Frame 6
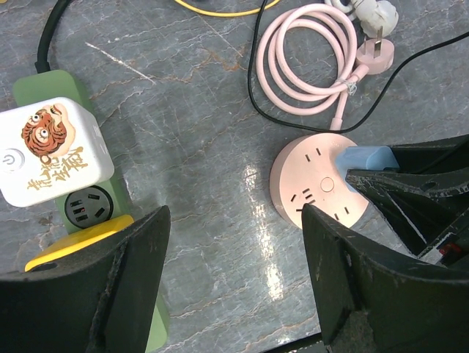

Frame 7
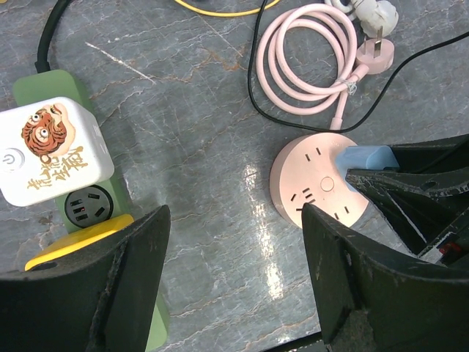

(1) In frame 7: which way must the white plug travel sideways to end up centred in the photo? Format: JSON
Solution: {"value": "left"}
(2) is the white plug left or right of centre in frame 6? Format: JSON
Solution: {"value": "right"}
